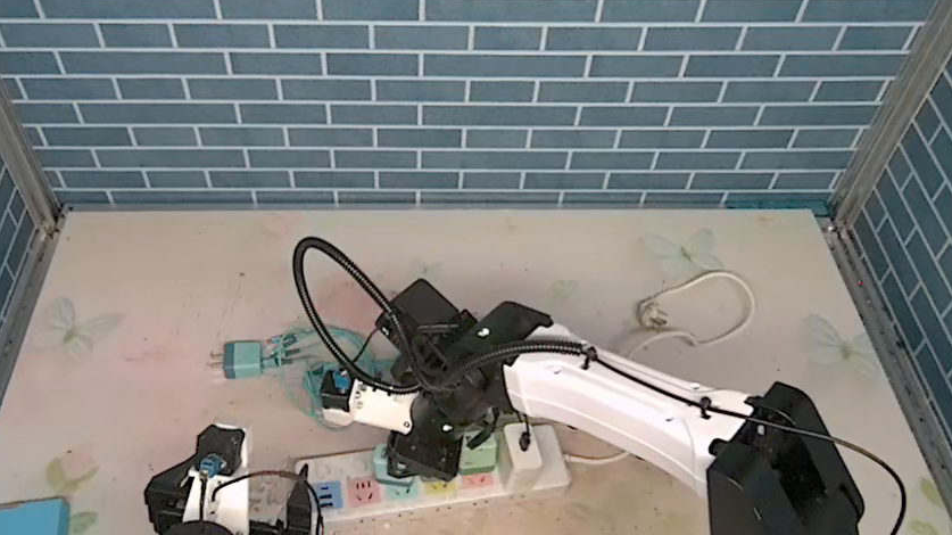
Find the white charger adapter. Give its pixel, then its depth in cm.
(528, 466), 88.4 cm
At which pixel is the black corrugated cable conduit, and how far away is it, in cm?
(308, 241), 74.6 cm
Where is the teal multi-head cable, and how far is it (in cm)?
(324, 345), 78.1 cm
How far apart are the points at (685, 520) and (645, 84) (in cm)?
55.9
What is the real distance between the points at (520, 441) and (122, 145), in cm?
70.7
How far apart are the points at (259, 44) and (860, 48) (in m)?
0.775
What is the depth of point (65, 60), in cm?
108.7
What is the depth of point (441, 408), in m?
0.760
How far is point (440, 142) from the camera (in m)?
1.191
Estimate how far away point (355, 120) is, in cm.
115.9
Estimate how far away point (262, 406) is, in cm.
103.8
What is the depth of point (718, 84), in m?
1.121
